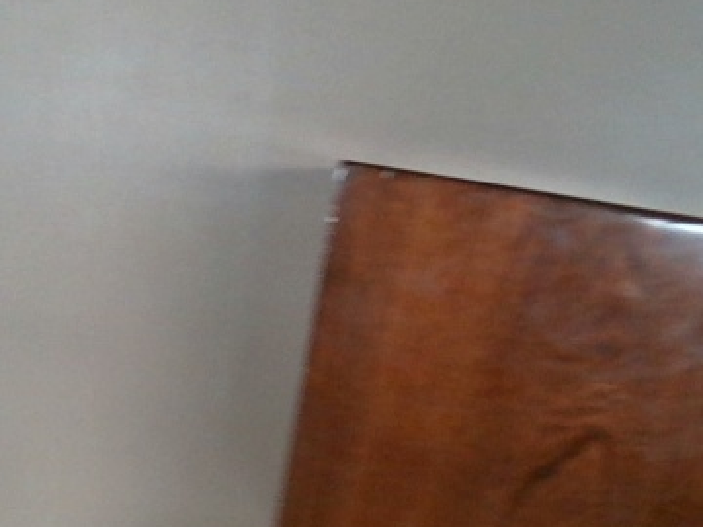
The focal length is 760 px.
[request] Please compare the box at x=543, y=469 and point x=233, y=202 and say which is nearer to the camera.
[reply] box at x=543, y=469
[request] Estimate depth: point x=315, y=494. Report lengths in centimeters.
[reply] 41.8
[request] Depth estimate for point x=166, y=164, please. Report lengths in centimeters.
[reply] 61.8
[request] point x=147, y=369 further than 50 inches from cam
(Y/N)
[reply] N
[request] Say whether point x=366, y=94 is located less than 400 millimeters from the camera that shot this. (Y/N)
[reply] N
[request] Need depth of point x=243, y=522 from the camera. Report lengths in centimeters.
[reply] 64.3
